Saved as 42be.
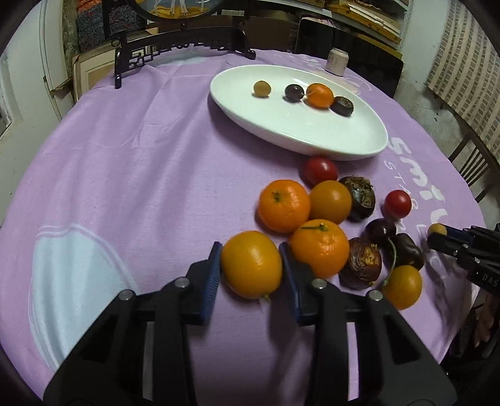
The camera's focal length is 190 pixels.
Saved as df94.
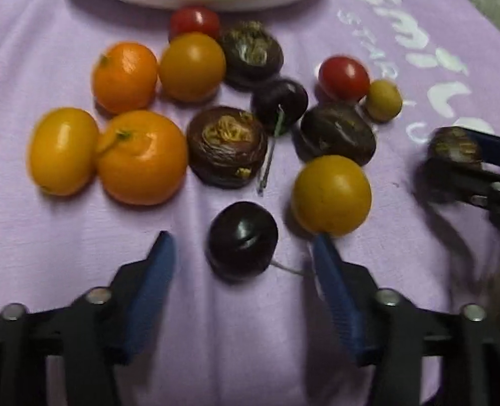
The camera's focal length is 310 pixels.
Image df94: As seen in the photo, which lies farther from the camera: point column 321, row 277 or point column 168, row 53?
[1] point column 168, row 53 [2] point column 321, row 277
[1] point column 168, row 53
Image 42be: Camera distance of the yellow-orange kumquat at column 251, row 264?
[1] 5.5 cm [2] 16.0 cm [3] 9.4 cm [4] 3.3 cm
[3] 9.4 cm
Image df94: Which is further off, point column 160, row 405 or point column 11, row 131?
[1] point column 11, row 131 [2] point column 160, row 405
[1] point column 11, row 131
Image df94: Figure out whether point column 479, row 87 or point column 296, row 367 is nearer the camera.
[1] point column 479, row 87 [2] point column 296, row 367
[2] point column 296, row 367
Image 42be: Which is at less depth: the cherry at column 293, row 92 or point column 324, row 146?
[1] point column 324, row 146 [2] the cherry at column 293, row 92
[1] point column 324, row 146
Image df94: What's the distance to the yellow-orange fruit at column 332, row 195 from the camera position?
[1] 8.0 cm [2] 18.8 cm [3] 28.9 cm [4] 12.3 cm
[4] 12.3 cm
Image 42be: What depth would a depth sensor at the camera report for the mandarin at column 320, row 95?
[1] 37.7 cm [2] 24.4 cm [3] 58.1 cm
[2] 24.4 cm
